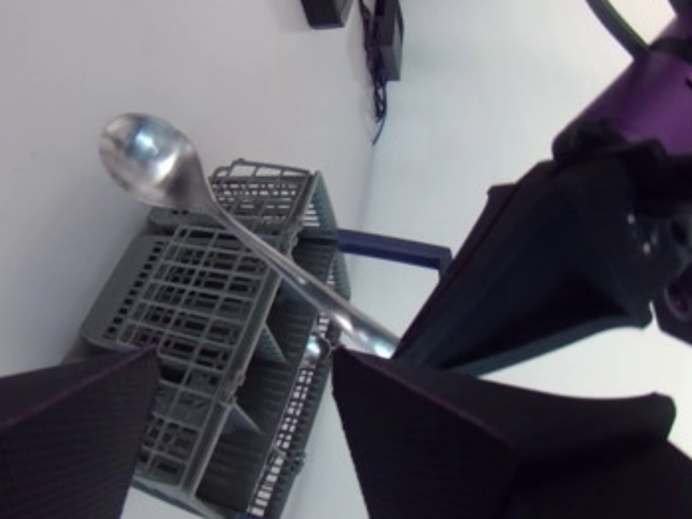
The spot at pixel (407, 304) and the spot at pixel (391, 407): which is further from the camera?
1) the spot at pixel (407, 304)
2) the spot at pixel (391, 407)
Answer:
1
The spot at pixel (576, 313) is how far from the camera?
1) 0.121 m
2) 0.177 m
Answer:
1
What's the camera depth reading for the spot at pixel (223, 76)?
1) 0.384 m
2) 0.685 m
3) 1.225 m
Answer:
1
